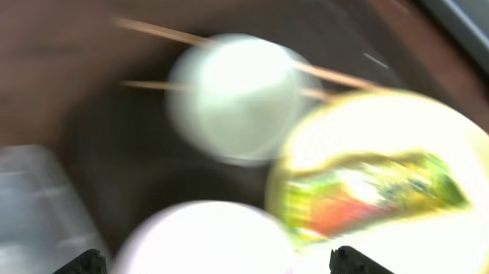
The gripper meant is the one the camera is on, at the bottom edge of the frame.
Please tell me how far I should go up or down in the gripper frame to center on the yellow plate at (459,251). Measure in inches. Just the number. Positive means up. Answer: -4.1
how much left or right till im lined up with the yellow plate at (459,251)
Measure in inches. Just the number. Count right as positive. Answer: +7.3
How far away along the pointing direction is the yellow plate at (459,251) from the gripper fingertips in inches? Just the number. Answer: 4.5
